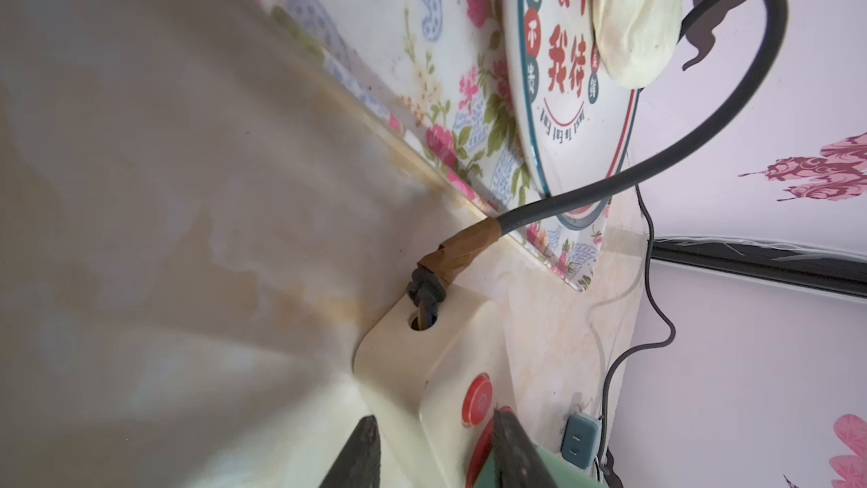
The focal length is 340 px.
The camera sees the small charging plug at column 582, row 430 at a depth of 0.344 meters.
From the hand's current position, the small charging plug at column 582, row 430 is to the right.
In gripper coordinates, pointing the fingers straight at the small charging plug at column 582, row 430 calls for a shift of 0.153 meters to the right and 0.223 meters down.
